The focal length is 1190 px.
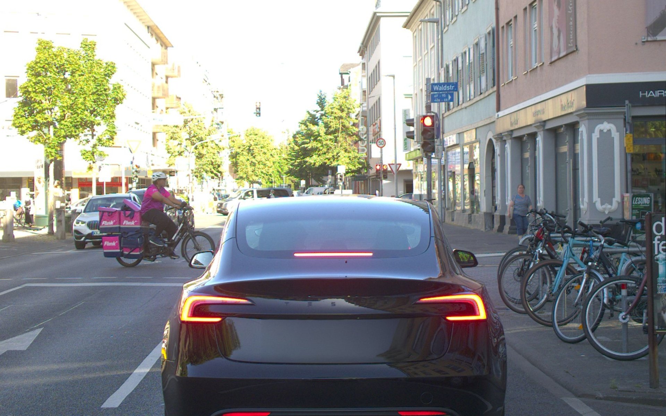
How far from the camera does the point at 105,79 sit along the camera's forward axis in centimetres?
5350

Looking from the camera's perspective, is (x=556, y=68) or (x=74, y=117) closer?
(x=556, y=68)

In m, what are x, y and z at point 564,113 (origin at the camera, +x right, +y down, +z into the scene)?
(6.03, -2.30, 30.61)

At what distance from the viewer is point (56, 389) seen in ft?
29.7

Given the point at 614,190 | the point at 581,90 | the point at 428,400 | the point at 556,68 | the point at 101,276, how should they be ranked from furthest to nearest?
1. the point at 556,68
2. the point at 581,90
3. the point at 614,190
4. the point at 101,276
5. the point at 428,400

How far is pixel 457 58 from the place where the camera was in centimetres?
5362

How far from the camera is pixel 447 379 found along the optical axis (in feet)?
19.0

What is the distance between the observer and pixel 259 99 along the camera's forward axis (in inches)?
2544

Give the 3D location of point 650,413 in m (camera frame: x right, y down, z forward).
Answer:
(2.16, 1.41, 8.03)

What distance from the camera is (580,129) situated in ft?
98.7

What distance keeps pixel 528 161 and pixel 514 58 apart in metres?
3.73

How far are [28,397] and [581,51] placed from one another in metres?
22.3

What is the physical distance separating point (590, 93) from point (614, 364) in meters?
18.7

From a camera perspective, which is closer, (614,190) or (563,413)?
(563,413)

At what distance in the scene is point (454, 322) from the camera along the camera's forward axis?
566cm

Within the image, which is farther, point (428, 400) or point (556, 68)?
point (556, 68)

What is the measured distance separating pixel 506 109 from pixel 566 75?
9.70 meters

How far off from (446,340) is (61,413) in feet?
11.3

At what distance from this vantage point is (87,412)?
8.13 m

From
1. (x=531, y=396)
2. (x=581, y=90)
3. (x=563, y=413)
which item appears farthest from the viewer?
(x=581, y=90)

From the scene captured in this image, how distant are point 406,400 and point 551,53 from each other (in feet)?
91.6

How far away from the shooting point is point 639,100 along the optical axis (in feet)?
88.1

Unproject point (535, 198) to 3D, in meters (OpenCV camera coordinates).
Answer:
(5.33, -0.14, 31.01)
